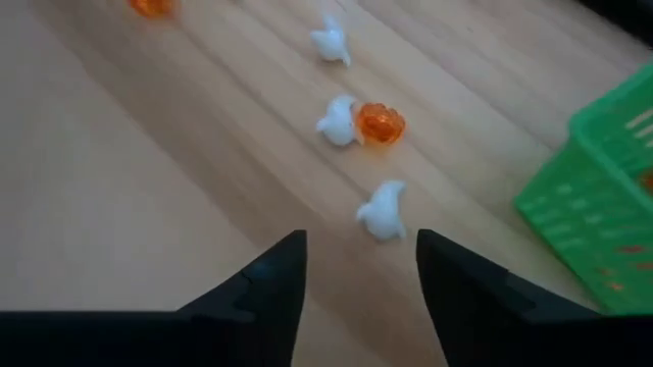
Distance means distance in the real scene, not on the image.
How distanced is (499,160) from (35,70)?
0.237 meters

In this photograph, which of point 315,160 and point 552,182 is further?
point 315,160

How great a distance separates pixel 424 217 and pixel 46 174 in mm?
168

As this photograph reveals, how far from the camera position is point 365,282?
14.0cm

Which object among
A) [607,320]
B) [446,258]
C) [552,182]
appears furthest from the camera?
[552,182]

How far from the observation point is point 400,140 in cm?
17.1

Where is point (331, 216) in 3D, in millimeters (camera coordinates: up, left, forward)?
(-14, 0, 149)

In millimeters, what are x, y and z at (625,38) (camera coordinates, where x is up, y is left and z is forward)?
(103, -207, 230)

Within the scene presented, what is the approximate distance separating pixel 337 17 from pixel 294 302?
17.6 cm

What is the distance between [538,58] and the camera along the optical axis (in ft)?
0.689

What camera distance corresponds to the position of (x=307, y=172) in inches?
6.17

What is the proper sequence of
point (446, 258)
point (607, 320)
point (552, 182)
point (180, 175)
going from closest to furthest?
1. point (607, 320)
2. point (446, 258)
3. point (552, 182)
4. point (180, 175)

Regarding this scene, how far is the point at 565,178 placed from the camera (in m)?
0.120

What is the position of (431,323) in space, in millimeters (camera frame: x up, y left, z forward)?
(-58, -42, 136)

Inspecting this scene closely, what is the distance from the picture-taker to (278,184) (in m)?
0.152

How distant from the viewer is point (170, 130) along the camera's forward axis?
0.156 metres

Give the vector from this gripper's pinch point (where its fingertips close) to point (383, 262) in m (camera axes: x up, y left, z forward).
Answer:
(-0.015, -0.012, 0.035)

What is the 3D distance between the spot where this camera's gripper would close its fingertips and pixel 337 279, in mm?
37

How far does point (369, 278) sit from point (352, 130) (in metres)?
0.069

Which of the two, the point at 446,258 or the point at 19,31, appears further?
the point at 19,31

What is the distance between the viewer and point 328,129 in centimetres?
15.9

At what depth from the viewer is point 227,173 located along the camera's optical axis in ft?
0.495

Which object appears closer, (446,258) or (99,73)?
(446,258)

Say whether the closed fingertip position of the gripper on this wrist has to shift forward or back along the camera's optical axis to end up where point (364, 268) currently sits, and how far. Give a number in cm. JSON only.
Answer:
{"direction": "forward", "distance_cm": 3.3}

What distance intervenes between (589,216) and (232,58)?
0.581 feet

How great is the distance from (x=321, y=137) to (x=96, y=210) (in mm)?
104

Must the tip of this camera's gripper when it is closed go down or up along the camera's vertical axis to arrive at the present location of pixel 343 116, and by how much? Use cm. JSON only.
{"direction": "up", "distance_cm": 5.2}
